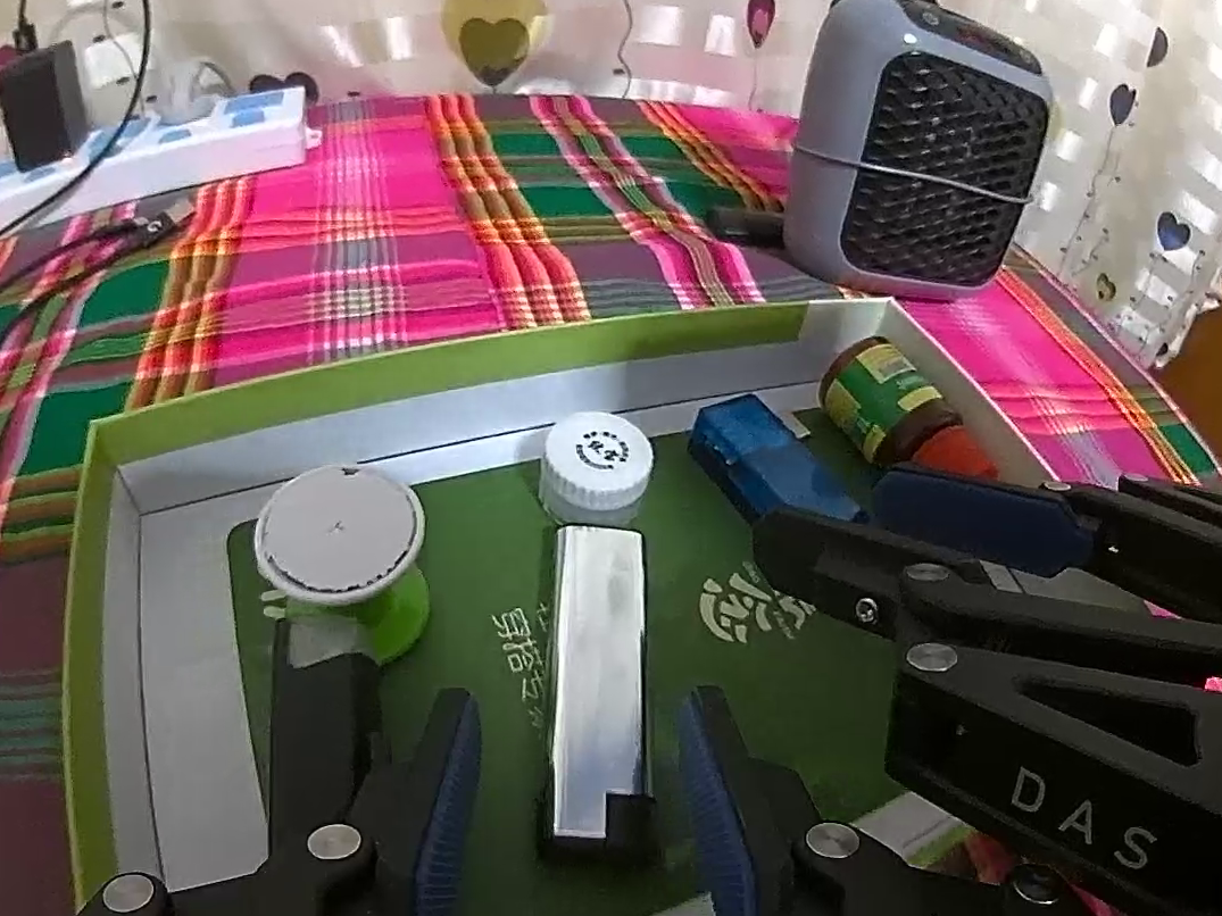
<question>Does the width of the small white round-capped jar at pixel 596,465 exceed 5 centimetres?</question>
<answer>No</answer>
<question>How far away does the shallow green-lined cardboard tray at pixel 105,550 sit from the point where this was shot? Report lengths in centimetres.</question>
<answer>About 13 centimetres</answer>
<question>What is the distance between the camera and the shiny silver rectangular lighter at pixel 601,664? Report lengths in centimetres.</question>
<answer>About 14 centimetres</answer>
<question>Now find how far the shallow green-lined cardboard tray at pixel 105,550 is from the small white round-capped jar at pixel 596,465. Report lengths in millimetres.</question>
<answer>About 118 millimetres</answer>
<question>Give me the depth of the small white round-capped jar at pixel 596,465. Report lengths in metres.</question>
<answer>About 0.17 metres</answer>
